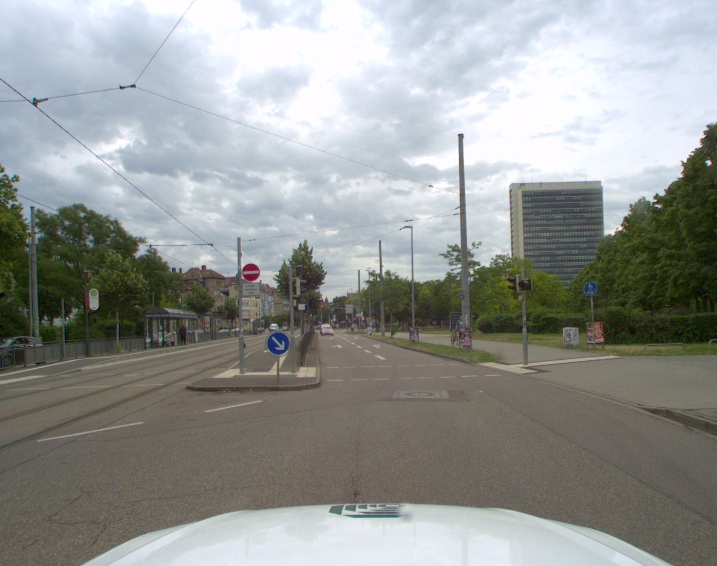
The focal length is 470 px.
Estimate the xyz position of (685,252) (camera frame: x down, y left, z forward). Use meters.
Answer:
(-1.66, -18.96, 27.45)

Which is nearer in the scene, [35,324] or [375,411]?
[375,411]

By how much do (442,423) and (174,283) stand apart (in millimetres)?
62132

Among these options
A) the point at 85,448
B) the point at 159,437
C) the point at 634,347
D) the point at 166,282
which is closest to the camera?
the point at 85,448

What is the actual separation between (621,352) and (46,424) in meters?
17.8

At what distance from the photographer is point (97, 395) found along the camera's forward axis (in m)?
11.1

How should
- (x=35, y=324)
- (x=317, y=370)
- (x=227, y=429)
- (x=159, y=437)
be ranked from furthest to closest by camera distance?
(x=35, y=324), (x=317, y=370), (x=227, y=429), (x=159, y=437)

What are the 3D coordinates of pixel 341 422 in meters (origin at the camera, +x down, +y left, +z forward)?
(2.20, 0.26, 7.34)

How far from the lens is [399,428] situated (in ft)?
22.8

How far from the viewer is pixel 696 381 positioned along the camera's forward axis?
1009cm

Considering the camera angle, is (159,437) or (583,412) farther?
(583,412)

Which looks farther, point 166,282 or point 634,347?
point 166,282

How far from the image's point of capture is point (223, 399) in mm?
9871

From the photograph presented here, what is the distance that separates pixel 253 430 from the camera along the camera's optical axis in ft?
22.7

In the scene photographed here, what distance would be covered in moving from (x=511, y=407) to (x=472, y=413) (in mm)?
993

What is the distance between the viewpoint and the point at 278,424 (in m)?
7.27

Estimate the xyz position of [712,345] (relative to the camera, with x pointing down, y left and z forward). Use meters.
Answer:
(2.67, -15.31, 20.09)

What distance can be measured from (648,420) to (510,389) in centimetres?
380

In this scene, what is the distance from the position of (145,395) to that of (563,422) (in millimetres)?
8944

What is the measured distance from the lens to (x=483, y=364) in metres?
17.6

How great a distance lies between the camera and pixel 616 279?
58828mm

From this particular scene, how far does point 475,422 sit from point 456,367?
9634mm

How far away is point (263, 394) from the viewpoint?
1157 cm
